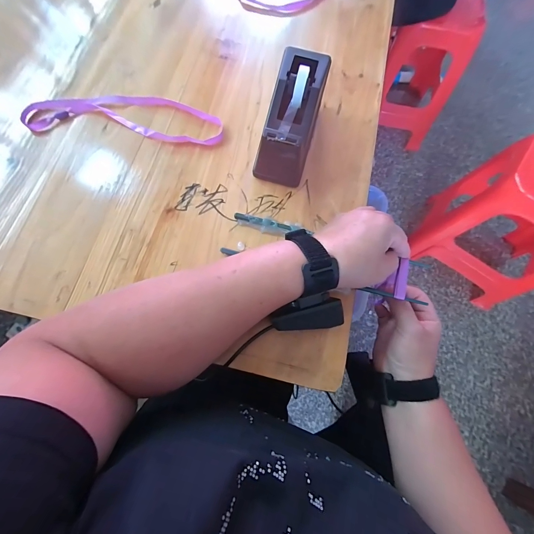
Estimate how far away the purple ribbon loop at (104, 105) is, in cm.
36.0
